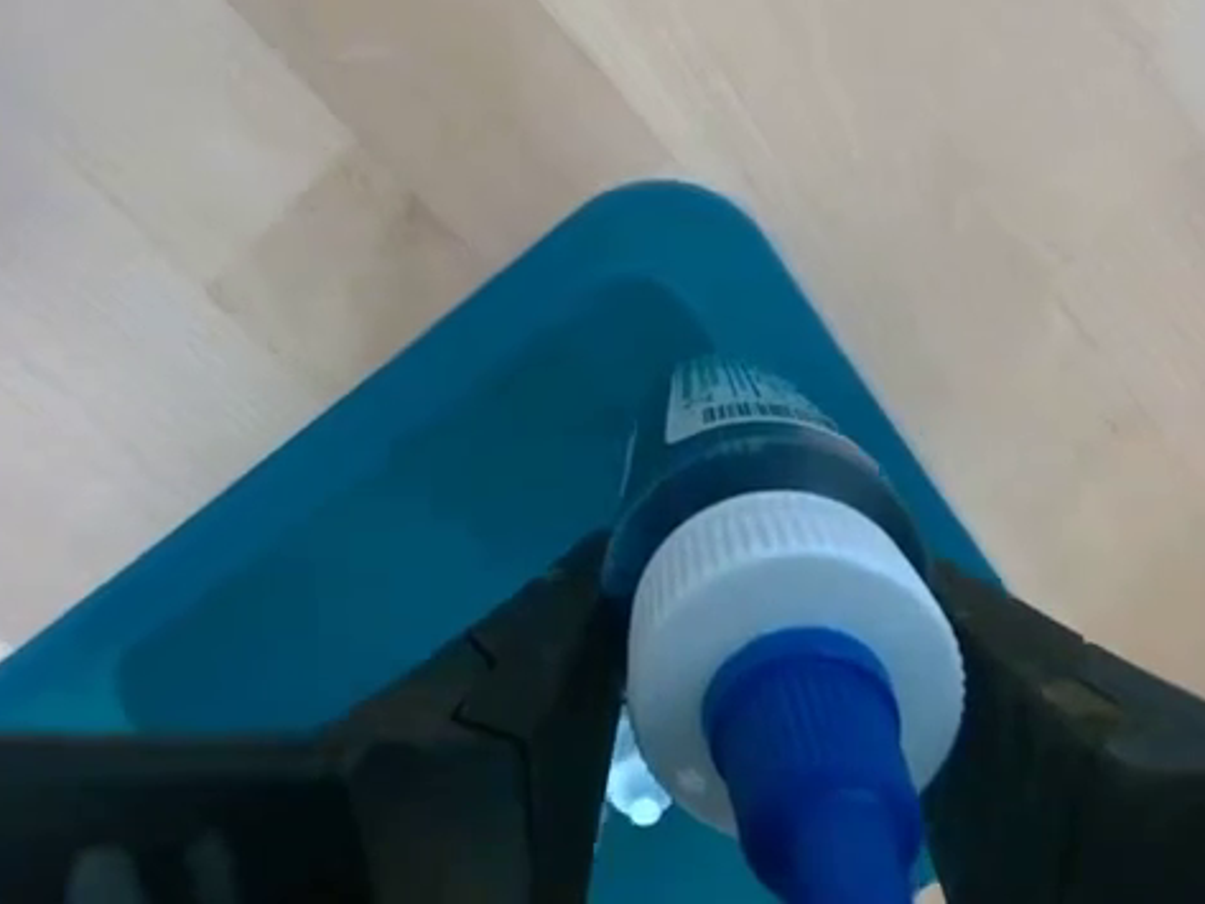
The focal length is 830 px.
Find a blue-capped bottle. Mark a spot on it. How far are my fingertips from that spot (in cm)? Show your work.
Where the fingertips would meet: pixel (753, 587), depth ≈ 10.9 cm
Blue-capped bottle: pixel (796, 670), depth ≈ 6.5 cm
Ahead = object depth - fingertip depth = 6.5 - 10.9 = -4.4 cm
Right of the fingertips ≈ -0.1 cm
Down from the fingertips ≈ -0.1 cm
Distance = √(ahead² + right² + down²) = √((-4.4)² + (-0.1)² + (-0.1)²) = 4.4 cm
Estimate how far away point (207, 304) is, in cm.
17.9
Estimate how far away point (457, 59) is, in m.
0.174
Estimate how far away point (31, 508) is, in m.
0.184
